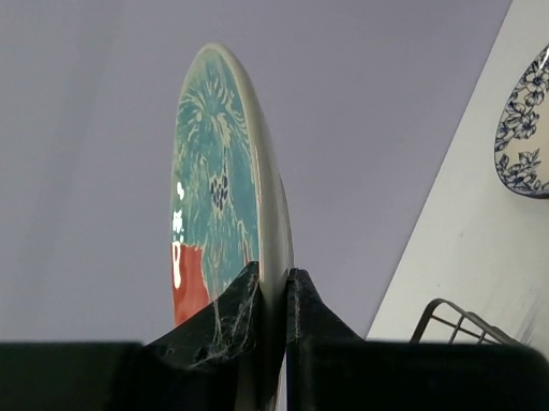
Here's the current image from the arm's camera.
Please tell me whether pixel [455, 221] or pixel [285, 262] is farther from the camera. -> pixel [455, 221]
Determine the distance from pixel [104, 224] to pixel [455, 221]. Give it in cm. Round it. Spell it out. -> fifty-six centimetres
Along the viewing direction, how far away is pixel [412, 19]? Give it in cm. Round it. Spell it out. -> sixty-nine centimetres
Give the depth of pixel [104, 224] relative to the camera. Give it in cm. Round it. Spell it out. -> seventy centimetres
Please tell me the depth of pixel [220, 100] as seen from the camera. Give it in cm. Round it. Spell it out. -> twenty-one centimetres
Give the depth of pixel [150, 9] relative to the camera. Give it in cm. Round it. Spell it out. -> sixty-five centimetres
